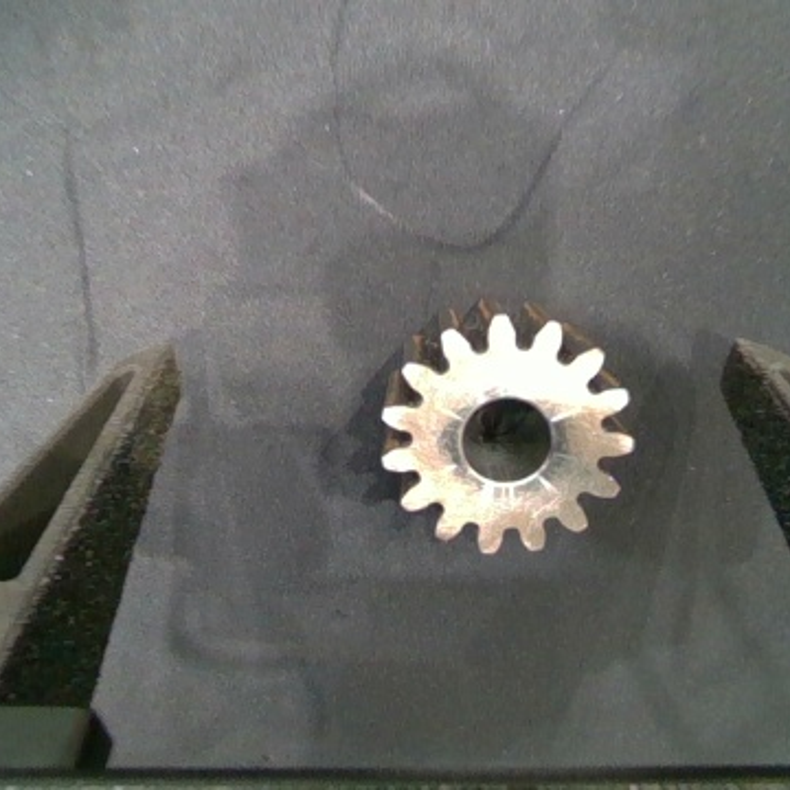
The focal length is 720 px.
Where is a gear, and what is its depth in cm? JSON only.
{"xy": [499, 413], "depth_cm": 12.4}
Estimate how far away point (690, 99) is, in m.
0.127
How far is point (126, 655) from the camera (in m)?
0.163
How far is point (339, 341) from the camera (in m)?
0.141
